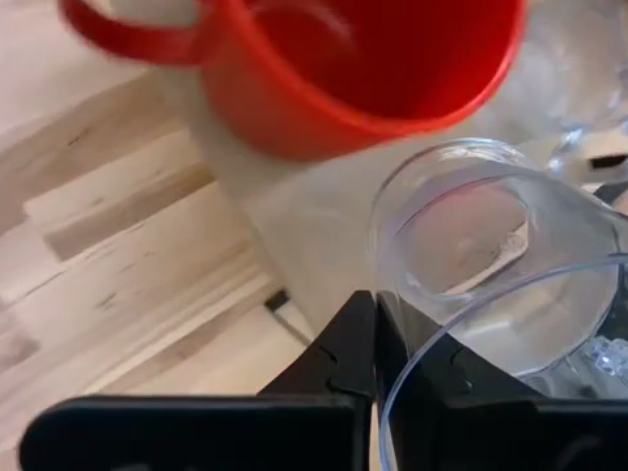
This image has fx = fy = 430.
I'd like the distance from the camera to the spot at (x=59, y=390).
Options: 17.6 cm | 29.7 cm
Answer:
29.7 cm
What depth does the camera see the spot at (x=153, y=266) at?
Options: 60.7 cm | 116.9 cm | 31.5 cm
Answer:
31.5 cm
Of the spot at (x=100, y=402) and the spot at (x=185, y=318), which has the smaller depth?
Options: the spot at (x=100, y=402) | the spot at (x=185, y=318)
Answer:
the spot at (x=100, y=402)
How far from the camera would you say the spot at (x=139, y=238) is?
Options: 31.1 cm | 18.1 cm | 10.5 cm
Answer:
31.1 cm
